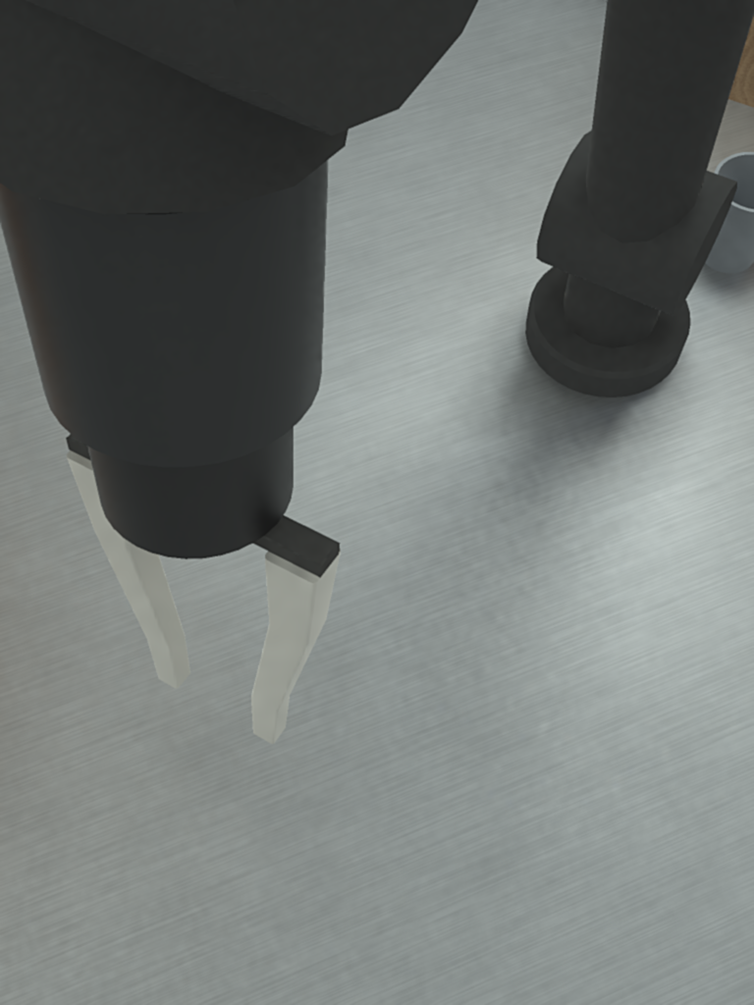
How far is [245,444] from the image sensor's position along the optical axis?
228 mm

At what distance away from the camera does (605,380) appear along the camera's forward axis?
2.632 ft

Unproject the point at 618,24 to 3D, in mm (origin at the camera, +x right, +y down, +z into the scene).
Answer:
(132, -262, 533)

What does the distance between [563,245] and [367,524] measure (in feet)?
0.853

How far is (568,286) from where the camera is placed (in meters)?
0.801

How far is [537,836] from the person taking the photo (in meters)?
0.662

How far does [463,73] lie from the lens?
3.360 ft

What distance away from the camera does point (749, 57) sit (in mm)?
948

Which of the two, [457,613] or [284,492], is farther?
[457,613]

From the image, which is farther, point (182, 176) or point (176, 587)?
point (176, 587)

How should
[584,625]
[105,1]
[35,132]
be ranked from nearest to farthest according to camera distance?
[105,1]
[35,132]
[584,625]

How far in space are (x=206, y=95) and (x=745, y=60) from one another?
95.7cm

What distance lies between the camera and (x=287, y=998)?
2.034 ft

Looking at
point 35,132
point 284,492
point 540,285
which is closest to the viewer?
point 35,132

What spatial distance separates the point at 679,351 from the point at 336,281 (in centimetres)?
31.2

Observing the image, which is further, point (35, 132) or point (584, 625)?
point (584, 625)

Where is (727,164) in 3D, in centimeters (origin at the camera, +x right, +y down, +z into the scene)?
(30.2, -29.1, 83.9)

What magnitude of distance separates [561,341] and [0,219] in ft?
2.168

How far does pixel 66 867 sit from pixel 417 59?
2.066 ft

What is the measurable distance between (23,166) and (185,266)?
0.033 metres

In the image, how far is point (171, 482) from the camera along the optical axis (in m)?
0.242

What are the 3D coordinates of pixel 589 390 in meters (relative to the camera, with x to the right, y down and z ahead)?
(0.179, -0.095, 0.819)

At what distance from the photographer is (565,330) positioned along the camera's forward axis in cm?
81.9
